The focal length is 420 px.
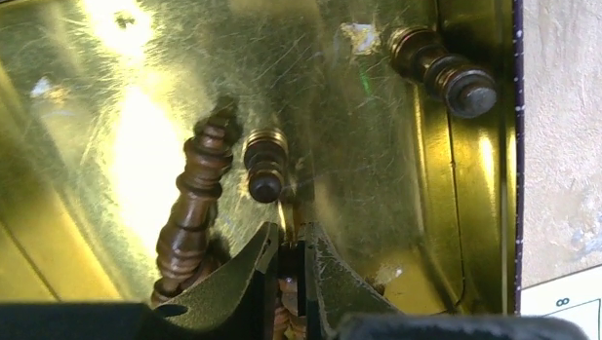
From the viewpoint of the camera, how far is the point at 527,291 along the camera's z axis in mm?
197

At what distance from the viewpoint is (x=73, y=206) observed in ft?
0.519

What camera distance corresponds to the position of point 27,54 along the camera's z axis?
13.0 cm

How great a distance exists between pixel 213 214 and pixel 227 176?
1.5 centimetres

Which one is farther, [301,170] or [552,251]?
[552,251]

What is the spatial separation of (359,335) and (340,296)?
2.14 inches

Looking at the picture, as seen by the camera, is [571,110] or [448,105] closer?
[448,105]

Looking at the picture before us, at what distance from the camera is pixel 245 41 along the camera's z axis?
13.3cm

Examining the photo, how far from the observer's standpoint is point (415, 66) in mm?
122

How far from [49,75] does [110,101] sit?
0.019 metres

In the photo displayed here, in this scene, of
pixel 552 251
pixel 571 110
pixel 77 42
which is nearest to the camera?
pixel 77 42

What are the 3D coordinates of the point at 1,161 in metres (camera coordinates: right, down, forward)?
(-0.103, -0.003, 0.146)

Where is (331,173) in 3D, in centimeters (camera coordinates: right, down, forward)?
(1.1, 0.1, 15.8)

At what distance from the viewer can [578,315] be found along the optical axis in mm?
206

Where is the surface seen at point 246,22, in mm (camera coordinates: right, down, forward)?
(-17, -46, 130)

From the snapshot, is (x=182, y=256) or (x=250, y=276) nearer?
(x=250, y=276)

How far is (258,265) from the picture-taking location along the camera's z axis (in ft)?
0.339

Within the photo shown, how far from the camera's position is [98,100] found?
0.458 ft

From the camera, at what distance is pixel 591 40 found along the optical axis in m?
0.144

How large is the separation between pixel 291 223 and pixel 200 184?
0.136 ft

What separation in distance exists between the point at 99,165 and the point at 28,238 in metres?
0.042

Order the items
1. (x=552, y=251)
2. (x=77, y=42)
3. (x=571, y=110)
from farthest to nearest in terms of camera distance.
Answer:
(x=552, y=251) → (x=571, y=110) → (x=77, y=42)

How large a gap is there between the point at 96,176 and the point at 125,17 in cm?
5.9
